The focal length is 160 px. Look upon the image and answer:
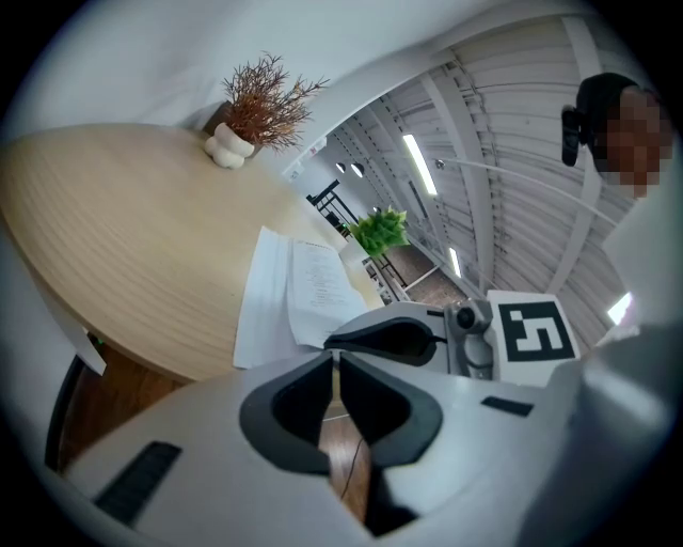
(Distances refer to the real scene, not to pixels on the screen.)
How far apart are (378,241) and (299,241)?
0.368 m

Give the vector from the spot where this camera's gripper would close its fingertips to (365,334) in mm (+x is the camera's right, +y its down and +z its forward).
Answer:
(14, 2, 27)

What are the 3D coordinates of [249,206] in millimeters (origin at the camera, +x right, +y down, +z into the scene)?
(-188, -136, 294)

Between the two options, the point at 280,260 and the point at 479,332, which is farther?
the point at 280,260

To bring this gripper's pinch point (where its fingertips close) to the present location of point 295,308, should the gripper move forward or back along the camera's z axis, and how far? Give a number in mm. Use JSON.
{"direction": "forward", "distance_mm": 89}

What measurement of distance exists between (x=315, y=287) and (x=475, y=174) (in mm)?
2757

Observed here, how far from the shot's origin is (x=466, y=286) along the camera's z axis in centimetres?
366.2

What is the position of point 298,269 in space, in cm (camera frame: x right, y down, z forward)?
(-6.9, -0.5, 25.9)

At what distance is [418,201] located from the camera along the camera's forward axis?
386.3 cm

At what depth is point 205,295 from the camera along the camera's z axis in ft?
0.406

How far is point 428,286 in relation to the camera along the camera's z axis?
4243mm

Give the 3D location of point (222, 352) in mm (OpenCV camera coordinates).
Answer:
(-97, 65, 107)

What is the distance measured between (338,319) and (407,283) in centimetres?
467.7

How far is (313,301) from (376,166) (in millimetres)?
5415

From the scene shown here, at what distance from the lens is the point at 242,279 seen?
17.5 cm

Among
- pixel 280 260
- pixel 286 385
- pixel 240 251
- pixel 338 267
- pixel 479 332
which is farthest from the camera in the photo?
pixel 338 267

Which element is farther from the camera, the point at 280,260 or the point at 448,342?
the point at 280,260

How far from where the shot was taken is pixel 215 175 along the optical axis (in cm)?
24.6

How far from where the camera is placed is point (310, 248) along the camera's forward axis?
323 mm

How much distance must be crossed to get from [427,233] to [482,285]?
206.9 cm

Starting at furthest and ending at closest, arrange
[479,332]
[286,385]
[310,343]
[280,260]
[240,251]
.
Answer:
[280,260] → [240,251] → [310,343] → [479,332] → [286,385]

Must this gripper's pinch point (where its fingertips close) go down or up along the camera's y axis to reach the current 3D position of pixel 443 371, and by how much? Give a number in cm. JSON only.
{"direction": "down", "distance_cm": 2.2}

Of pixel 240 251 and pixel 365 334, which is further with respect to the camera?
pixel 240 251

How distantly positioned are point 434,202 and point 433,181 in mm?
1404

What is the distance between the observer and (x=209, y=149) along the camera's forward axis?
0.246m

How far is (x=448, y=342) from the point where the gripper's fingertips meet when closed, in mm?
83

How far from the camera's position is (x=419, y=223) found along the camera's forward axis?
4410mm
